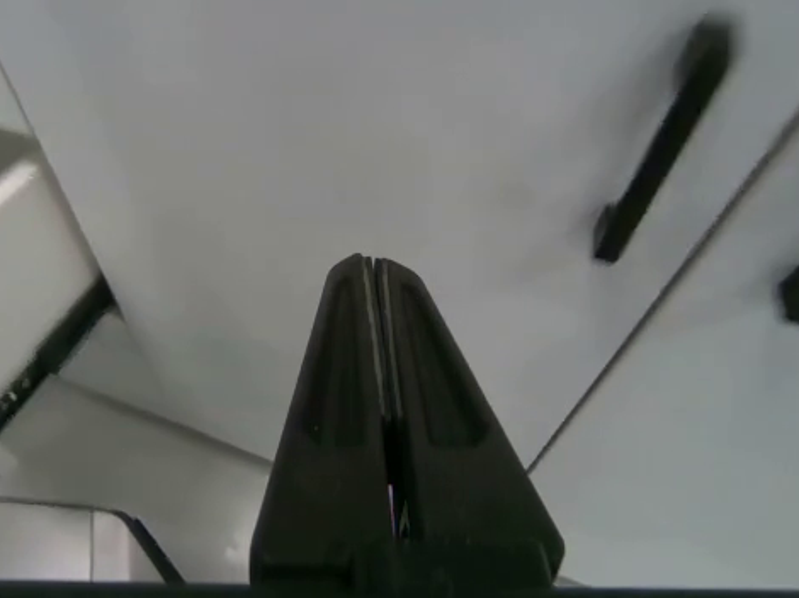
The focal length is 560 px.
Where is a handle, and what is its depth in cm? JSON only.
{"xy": [709, 48], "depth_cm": 19.9}
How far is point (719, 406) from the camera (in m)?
0.35
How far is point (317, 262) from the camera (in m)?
0.38
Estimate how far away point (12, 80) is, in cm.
34.1
